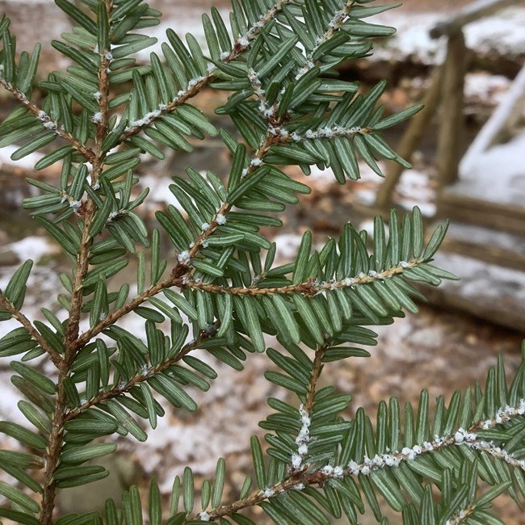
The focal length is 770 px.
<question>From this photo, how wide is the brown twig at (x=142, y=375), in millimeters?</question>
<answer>2mm</answer>
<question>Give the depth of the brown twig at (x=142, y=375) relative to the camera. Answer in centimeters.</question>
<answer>21.6cm</answer>
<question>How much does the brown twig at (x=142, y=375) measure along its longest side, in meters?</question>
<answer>0.050m</answer>
